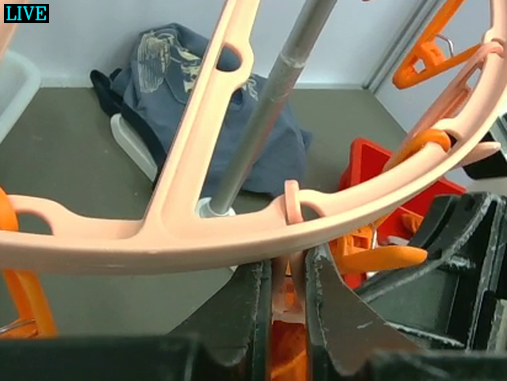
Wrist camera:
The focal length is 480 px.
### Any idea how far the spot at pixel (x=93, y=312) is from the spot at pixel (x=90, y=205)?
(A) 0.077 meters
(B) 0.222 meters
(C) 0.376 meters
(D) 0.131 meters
(D)

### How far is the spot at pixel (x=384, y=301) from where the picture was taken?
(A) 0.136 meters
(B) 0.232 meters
(B)

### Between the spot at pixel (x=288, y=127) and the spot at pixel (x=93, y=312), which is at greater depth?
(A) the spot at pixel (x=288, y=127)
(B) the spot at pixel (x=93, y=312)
(A)

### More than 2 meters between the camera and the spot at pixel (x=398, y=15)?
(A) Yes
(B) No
(B)

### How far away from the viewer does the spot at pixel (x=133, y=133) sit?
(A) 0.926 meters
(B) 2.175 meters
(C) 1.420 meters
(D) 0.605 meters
(D)

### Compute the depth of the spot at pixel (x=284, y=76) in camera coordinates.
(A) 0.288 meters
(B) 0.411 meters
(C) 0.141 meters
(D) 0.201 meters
(B)

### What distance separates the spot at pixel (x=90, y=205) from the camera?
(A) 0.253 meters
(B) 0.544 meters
(B)

